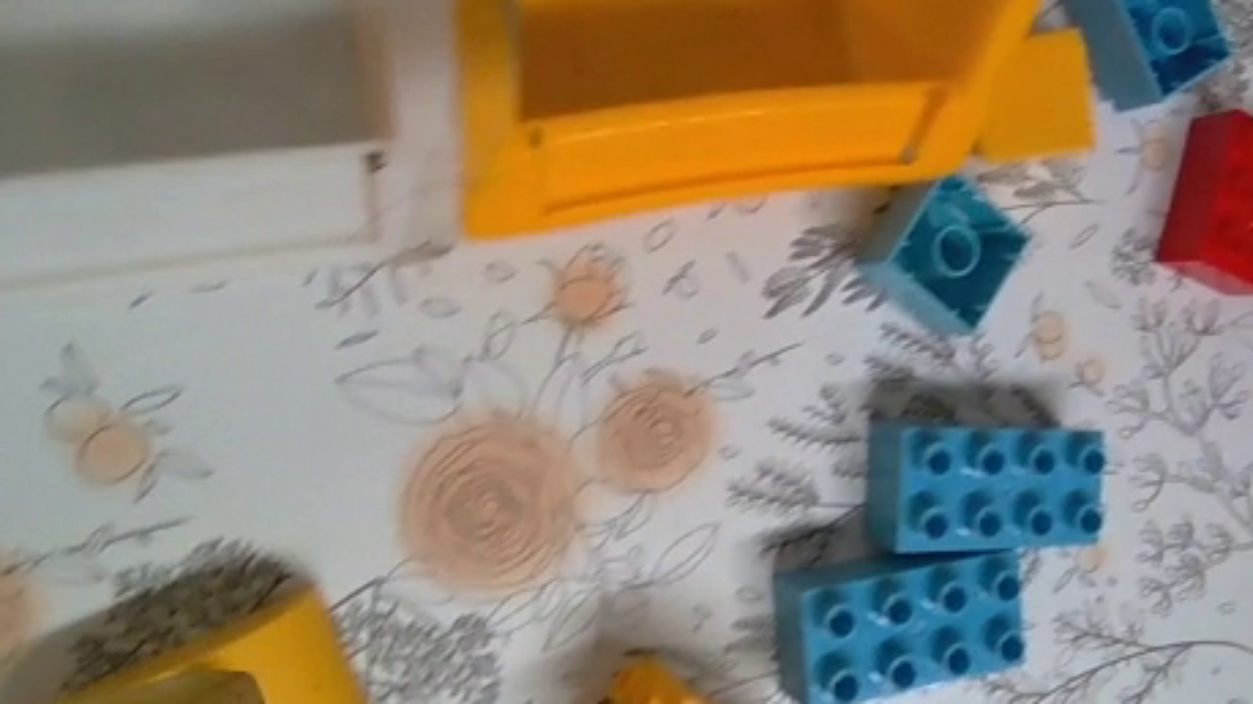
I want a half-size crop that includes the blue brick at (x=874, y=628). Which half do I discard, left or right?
left
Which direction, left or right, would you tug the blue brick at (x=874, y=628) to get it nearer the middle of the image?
left
